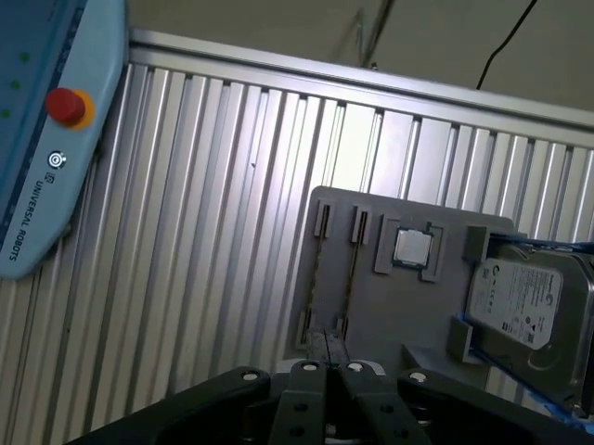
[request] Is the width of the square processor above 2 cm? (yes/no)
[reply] yes
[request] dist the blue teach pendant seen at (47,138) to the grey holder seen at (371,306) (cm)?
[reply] 34.7 cm
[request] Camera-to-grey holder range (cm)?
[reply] 36.8 cm
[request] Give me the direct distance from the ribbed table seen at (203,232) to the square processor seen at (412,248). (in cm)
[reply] 20.9 cm
